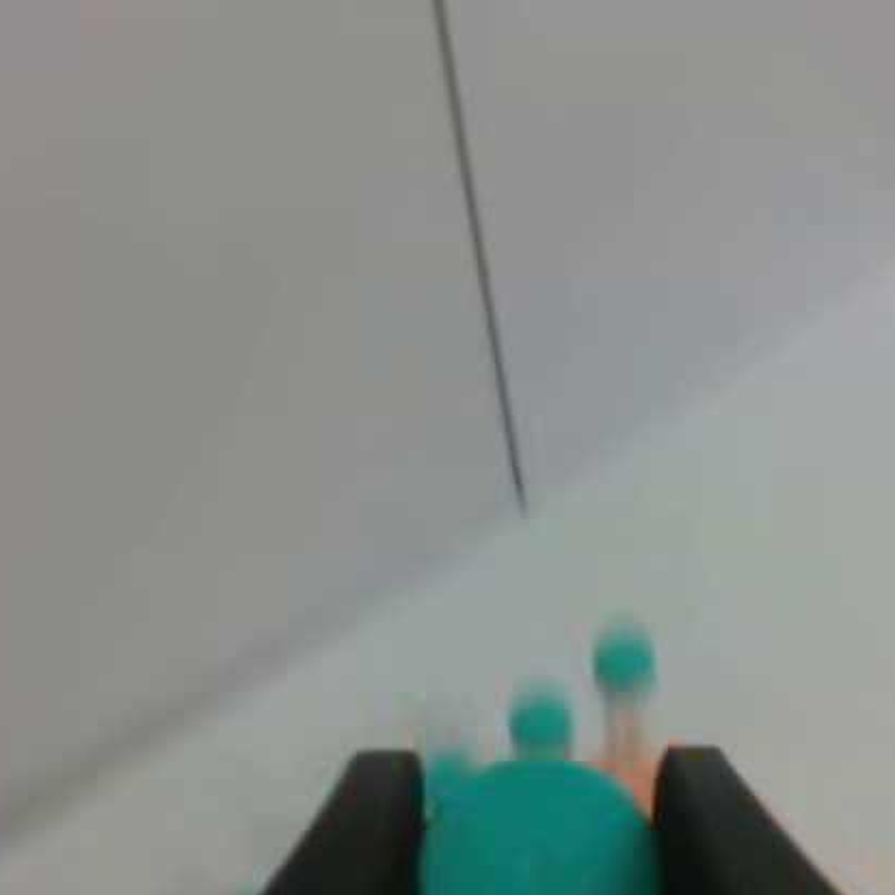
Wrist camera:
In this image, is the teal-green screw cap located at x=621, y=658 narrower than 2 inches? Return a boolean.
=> true
